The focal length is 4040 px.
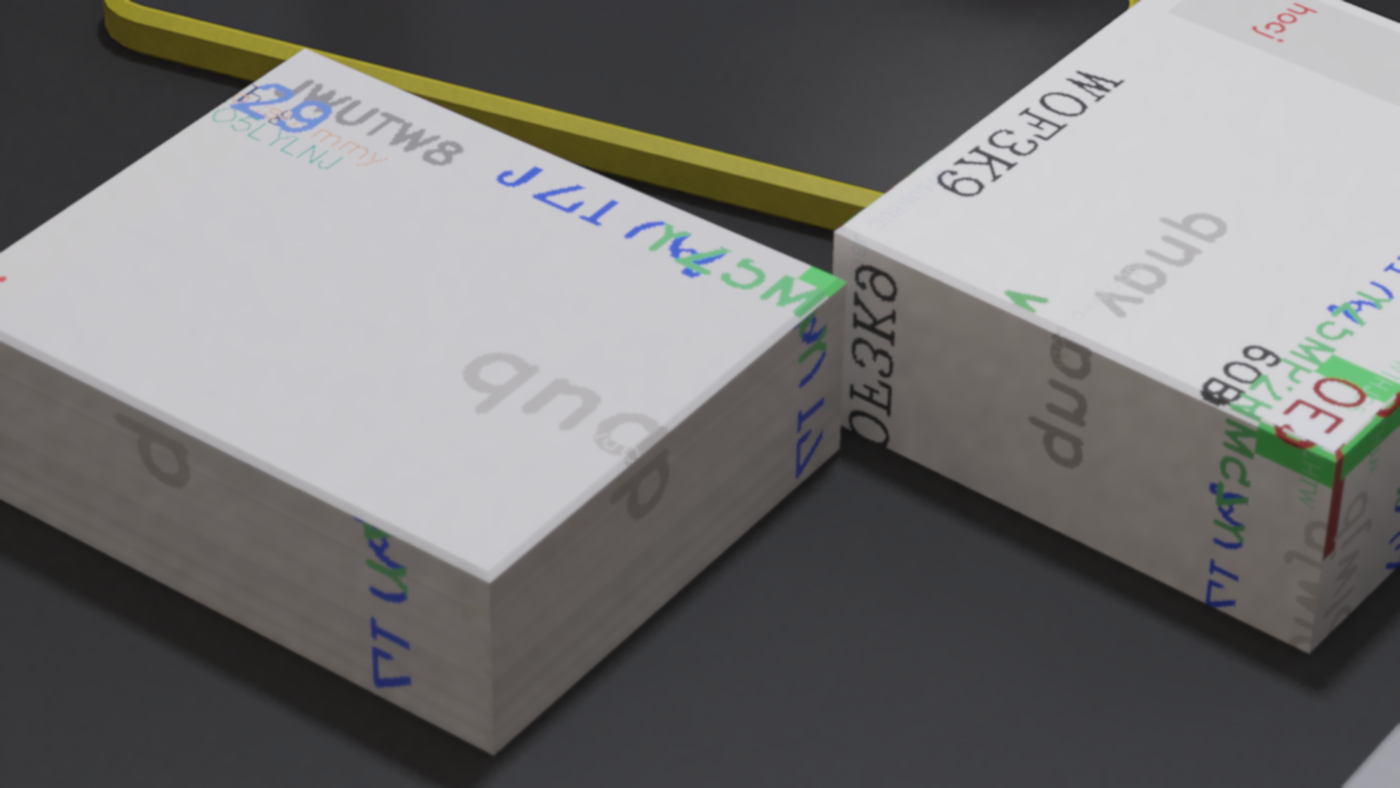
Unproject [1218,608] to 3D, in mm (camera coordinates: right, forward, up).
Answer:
(63, 491, -26)

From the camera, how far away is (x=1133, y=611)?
49.2 centimetres

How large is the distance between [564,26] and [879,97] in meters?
0.048

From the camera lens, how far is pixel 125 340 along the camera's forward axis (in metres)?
0.486

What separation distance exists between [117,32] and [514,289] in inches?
4.56

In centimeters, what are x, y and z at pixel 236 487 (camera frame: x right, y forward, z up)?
(-5.4, 47.3, -1.1)

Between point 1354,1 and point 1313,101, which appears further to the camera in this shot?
point 1354,1

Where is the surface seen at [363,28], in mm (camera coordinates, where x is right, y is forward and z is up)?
(-48, 577, 52)

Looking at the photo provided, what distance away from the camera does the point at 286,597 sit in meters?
0.478

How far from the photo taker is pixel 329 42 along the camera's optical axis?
1.883 feet

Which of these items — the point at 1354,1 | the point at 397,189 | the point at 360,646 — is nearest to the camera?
the point at 360,646

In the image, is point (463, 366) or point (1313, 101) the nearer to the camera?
point (463, 366)

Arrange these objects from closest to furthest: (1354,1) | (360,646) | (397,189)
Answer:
(360,646) → (397,189) → (1354,1)

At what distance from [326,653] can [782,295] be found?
7.1 centimetres

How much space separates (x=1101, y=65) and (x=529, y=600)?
120mm

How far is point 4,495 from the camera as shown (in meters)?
0.503

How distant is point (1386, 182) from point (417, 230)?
122mm

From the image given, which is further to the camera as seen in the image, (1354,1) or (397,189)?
(1354,1)

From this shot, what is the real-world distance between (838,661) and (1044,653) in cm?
2.5

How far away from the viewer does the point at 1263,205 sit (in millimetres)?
506

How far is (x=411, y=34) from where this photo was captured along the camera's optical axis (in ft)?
1.890

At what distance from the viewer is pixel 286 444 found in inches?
18.52

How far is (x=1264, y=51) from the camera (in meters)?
0.534
